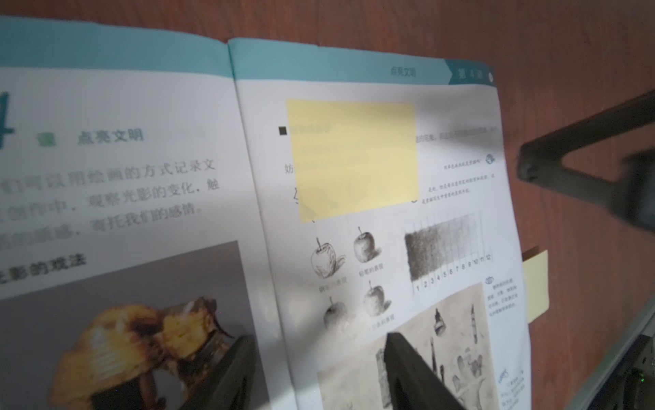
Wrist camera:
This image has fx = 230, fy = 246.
The book sits 62 millimetres from the gripper's fingertips.
Pointing the TCP at the sticky note at column 353, row 141 means moving it in the image up.
The horizontal offset in the image from the tool tip to the sticky note at column 353, row 141 is 14 millimetres right.
The axial distance from the jaws to the sticky note at column 353, row 141 is 53 millimetres.
